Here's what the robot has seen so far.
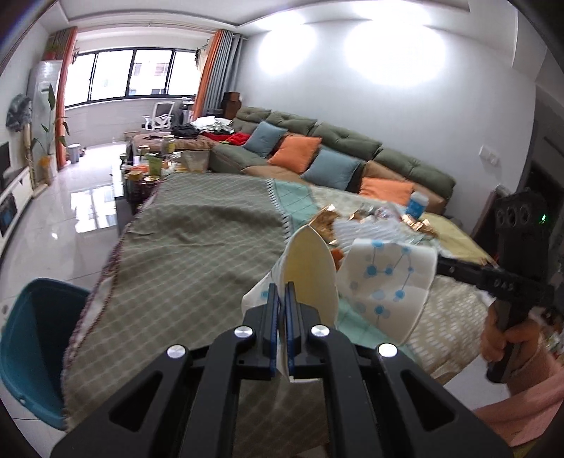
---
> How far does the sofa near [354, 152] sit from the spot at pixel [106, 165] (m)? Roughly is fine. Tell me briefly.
Somewhere around 2.9 meters.
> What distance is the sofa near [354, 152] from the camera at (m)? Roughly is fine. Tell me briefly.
I'd say 1.6 meters.
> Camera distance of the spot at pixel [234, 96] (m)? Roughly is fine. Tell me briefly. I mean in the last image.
The depth is 2.8 meters.
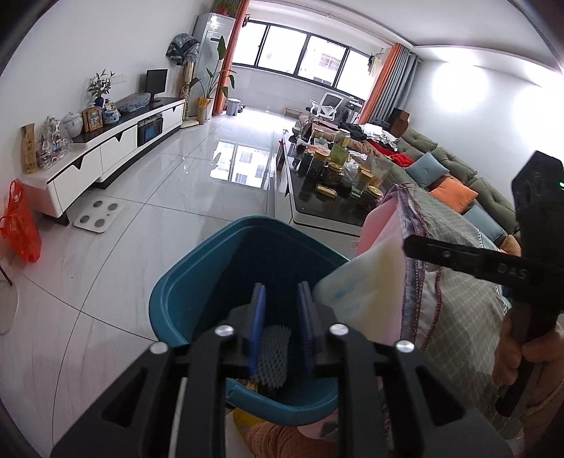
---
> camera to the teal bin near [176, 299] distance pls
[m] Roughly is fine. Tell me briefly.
The teal bin near [176, 299] sits about 0.2 meters away.
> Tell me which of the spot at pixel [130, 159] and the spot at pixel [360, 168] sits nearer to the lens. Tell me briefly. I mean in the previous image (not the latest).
The spot at pixel [130, 159], by the look of it.
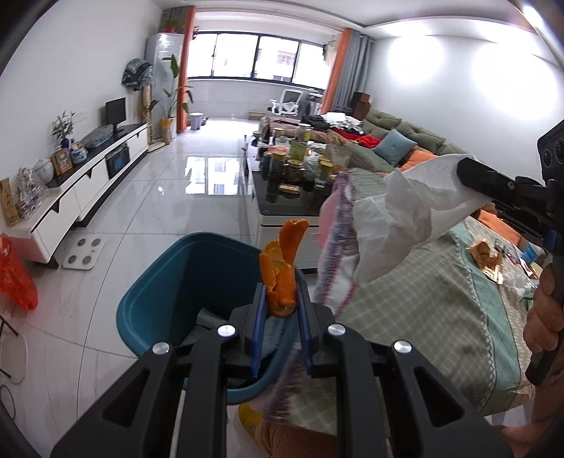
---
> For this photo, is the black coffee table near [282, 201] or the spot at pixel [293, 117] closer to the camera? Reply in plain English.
The black coffee table near [282, 201], by the look of it.
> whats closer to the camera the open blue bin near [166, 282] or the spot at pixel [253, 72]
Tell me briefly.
Pretty sure it's the open blue bin near [166, 282].
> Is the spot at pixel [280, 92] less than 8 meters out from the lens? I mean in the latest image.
yep
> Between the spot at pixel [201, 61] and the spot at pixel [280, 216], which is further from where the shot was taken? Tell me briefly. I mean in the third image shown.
The spot at pixel [201, 61], it's more distant.
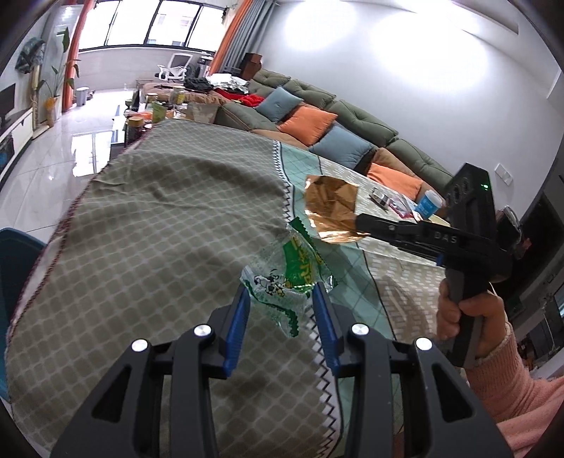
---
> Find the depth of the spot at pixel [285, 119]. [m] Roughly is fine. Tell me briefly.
I'd say 1.9 meters.
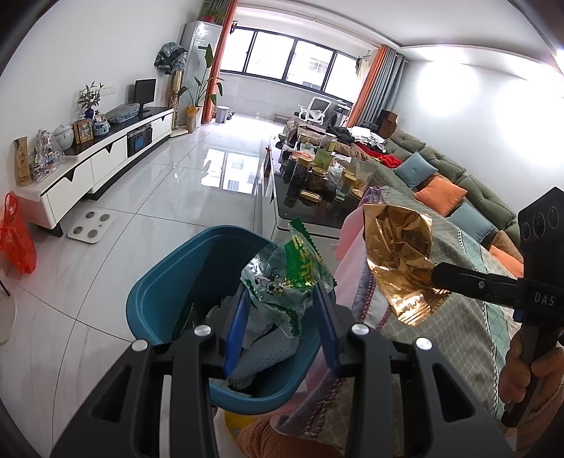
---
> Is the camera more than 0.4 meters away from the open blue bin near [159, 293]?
nope
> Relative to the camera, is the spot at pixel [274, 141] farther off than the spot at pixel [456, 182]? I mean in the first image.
yep
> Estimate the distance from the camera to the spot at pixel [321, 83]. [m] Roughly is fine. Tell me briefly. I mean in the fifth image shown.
It's 3.8 meters away.
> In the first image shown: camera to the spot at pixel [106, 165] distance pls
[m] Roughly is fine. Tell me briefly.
2.0 meters from the camera.
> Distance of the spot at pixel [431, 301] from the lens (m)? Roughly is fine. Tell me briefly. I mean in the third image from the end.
Depth: 0.2 meters.
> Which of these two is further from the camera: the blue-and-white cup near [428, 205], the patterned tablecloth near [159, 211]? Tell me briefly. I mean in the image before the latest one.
the blue-and-white cup
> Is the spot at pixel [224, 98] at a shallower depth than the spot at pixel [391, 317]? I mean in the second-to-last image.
nope
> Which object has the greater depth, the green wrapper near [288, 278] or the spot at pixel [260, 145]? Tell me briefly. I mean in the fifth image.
The spot at pixel [260, 145] is further away.
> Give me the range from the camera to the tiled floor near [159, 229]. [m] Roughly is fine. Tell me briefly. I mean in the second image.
It's about 1.0 meters away.
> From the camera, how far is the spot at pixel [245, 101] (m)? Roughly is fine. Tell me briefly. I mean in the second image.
It's about 3.8 meters away.
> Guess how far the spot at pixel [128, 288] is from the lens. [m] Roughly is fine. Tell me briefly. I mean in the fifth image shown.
0.8 meters.
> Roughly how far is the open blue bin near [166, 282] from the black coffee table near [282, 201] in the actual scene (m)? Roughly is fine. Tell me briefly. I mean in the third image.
Approximately 0.7 meters.
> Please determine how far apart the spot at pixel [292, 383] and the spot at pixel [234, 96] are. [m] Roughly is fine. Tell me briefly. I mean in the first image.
roughly 3.6 meters
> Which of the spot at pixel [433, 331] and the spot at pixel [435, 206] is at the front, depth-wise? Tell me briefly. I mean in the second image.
The spot at pixel [433, 331] is closer to the camera.
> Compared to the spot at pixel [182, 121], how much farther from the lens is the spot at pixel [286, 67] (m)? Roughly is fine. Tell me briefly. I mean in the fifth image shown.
1.1 meters behind.
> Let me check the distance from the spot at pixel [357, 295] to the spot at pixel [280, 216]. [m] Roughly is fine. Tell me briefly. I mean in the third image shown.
Best guess: 0.7 meters.
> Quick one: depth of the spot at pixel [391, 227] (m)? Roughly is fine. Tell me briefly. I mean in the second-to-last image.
About 0.2 meters from the camera.
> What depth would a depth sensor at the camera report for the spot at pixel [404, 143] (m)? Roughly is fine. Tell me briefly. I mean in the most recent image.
2.3 meters or so.
